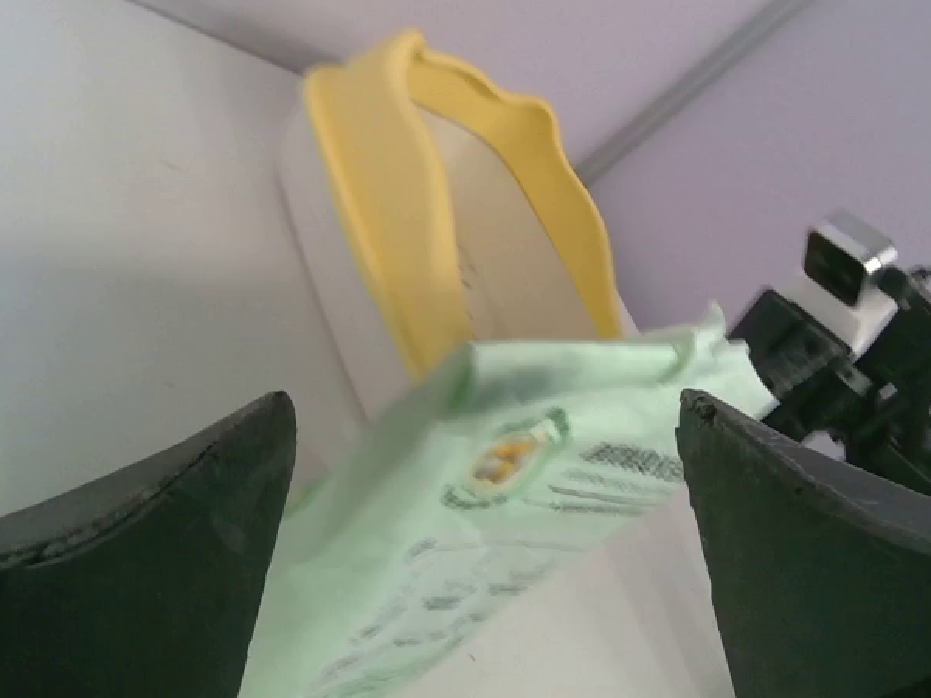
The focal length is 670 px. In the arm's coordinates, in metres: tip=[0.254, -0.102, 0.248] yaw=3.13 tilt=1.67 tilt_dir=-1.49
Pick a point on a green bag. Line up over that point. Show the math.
Green bag: pixel (472, 456)
Spot straight below the gripper: (81, 692)
Error right in the picture ~ 0.038 m
Error up in the picture ~ 0.032 m
Picture right, in the arm's axes = (cos(yaw), sin(yaw)) = (cos(3.13), sin(3.13)) = (-1.000, 0.012)
Picture up, in the arm's axes = (-sin(yaw), cos(yaw)) = (-0.012, -1.000)
Move = error right * picture right + error up * picture up = 0.038 * (-1.000, 0.012) + 0.032 * (-0.012, -1.000) = (-0.038, -0.032) m
Goal = tip + move = (0.254, -0.102) + (-0.038, -0.032) = (0.216, -0.134) m
Length of the move = sqrt((-0.038)**2 + (-0.032)**2) = 0.050 m
Lined up already (within 0.02 m)? 0.050 >= 0.02, so no
